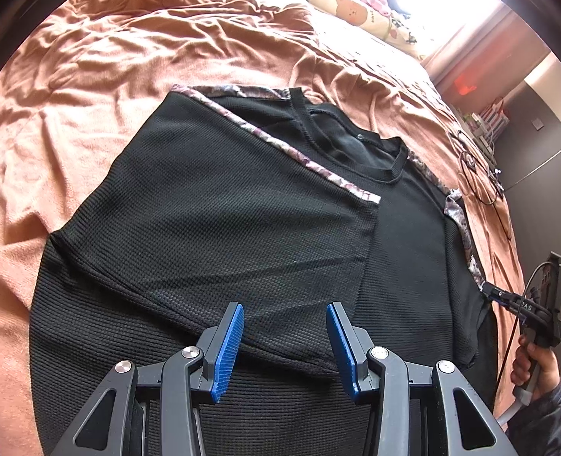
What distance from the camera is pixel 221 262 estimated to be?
15.5 cm

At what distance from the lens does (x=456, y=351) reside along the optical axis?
0.655 ft

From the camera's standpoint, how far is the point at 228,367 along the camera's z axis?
0.260ft

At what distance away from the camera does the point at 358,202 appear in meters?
0.229

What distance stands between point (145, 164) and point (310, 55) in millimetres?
317

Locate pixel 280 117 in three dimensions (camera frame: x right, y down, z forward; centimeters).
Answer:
(0.0, -12.6, 24.6)

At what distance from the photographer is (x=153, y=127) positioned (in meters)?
0.184

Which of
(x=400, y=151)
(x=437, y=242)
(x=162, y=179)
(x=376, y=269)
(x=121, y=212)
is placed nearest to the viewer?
(x=121, y=212)

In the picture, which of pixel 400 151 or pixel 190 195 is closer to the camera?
pixel 190 195

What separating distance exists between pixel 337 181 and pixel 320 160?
3.2 centimetres

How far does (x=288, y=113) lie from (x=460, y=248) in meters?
0.318

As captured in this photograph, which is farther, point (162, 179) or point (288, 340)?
point (162, 179)

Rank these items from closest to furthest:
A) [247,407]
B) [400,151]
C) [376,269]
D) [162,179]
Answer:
[247,407] < [162,179] < [376,269] < [400,151]

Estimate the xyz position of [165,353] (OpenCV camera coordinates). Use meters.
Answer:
(-0.069, 0.073, 0.112)

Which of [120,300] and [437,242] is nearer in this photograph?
[120,300]

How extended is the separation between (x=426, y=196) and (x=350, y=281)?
0.232 m

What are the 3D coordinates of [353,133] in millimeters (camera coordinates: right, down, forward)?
(99, -131, 293)

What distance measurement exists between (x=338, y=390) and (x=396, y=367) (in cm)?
10.3

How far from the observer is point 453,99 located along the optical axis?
1.041 metres

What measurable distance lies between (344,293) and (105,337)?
0.572 ft

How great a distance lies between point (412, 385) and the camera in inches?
2.28

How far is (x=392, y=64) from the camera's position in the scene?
642 mm

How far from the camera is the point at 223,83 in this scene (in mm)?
258
